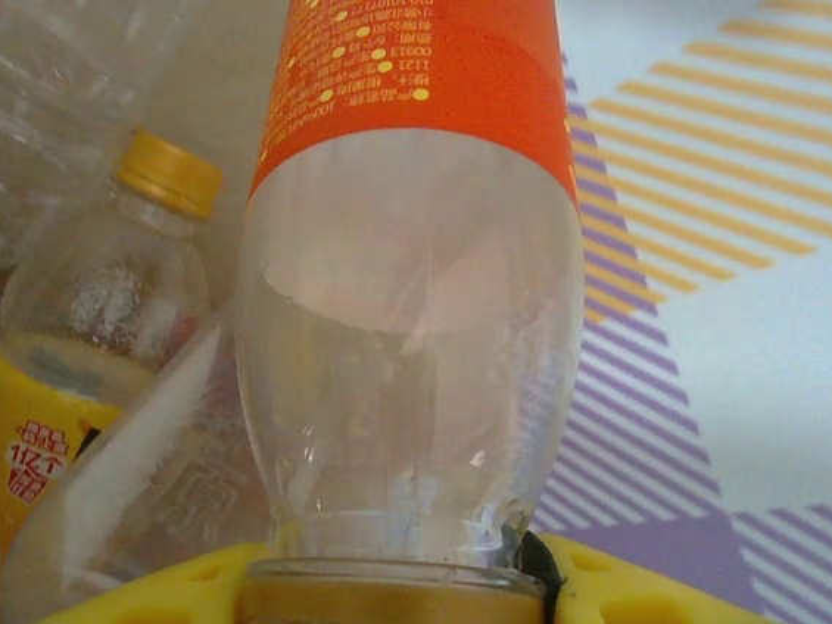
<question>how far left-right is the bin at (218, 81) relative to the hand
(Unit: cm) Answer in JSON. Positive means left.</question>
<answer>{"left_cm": 6.6}</answer>
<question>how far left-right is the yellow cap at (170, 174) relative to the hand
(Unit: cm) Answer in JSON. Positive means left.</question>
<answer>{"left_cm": 6.7}</answer>
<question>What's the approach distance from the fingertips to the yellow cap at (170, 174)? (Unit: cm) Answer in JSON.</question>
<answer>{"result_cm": 11.7}</answer>
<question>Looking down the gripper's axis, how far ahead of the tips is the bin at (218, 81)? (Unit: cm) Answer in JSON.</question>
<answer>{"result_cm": 18.3}</answer>
